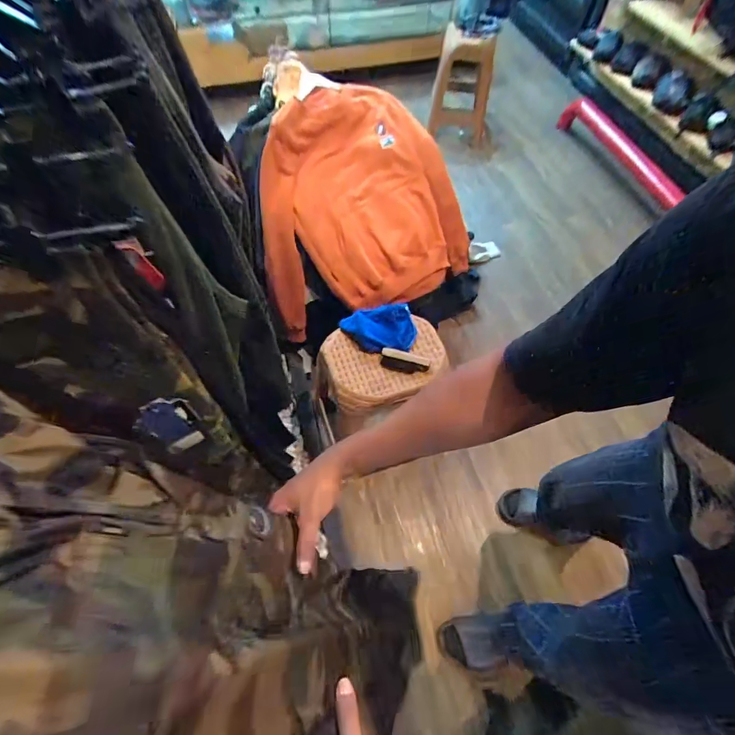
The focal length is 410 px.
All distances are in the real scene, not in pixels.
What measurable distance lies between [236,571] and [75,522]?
15.7 centimetres

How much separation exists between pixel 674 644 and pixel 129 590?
698mm

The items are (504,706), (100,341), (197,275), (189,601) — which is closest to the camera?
(189,601)

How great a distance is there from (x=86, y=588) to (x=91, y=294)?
8.29 inches

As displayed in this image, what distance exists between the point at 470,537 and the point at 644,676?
701 millimetres

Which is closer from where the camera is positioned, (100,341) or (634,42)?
(100,341)

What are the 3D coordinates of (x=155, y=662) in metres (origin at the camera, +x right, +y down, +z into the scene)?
(-0.128, 0.178, 0.248)

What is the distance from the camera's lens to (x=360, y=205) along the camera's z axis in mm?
1209

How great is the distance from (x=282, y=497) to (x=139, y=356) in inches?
9.78

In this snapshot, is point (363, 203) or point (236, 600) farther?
point (363, 203)

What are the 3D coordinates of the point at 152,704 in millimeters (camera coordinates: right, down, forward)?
(-123, 193, 236)

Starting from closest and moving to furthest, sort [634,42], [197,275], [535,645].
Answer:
1. [197,275]
2. [535,645]
3. [634,42]

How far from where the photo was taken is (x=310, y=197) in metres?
1.230

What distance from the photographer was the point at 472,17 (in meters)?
2.013

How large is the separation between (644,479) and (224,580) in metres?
0.633

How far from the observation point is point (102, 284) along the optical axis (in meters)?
0.323

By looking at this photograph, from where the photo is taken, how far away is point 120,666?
0.759 feet

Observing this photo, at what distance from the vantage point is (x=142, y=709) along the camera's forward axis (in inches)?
9.11

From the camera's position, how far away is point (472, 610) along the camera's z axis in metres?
1.156

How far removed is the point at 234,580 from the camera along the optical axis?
0.369 m

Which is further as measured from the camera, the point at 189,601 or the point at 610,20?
the point at 610,20

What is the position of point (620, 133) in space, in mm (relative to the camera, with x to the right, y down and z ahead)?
(1225, -1134, 1997)

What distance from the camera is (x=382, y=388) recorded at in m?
1.025
